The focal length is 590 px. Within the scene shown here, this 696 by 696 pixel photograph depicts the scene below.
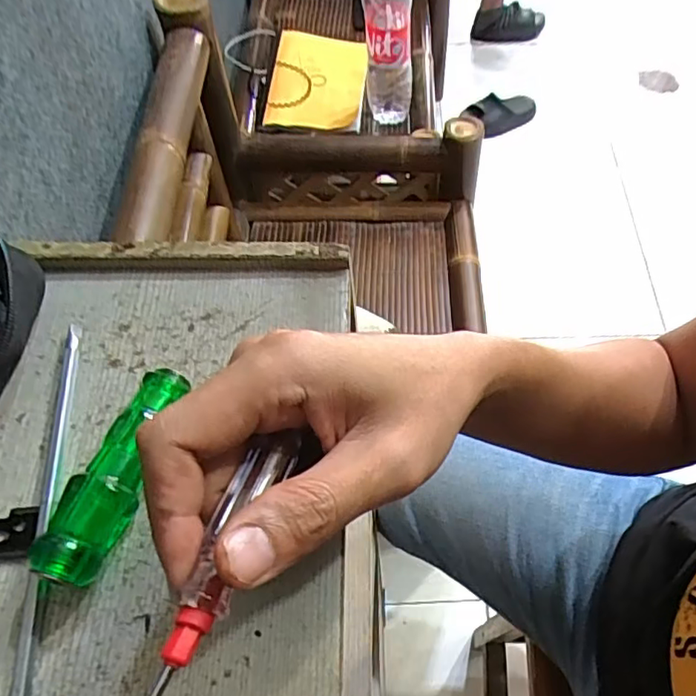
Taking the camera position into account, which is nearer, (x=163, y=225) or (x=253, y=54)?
(x=163, y=225)

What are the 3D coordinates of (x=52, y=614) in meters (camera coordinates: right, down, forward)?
(-0.114, 0.104, 0.235)

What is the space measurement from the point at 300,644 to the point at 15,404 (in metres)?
0.172

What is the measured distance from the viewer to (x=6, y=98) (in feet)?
2.097

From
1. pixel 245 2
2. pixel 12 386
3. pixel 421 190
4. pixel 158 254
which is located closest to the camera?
pixel 12 386

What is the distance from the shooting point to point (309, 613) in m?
0.226

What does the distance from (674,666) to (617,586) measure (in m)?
0.127

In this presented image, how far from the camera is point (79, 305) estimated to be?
12.69 inches

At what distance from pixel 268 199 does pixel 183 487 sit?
43.74 inches

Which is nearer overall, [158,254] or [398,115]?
[158,254]

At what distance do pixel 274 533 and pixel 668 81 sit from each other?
7.312ft

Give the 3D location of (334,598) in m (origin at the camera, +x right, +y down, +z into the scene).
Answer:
(-0.005, 0.101, 0.230)

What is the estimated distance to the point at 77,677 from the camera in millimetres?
222

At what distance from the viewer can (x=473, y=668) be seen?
980 millimetres

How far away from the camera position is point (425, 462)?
0.671ft

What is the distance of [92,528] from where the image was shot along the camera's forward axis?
9.30 inches

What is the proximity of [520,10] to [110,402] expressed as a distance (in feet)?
6.863

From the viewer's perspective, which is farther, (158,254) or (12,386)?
(158,254)

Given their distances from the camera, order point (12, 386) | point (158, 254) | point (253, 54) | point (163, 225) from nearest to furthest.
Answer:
point (12, 386) → point (158, 254) → point (163, 225) → point (253, 54)

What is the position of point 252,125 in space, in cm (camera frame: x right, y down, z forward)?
(-18.9, -45.8, 134.9)

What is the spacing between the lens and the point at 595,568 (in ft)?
1.632

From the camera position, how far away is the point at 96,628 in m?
0.231

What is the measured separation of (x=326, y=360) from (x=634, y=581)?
408 millimetres
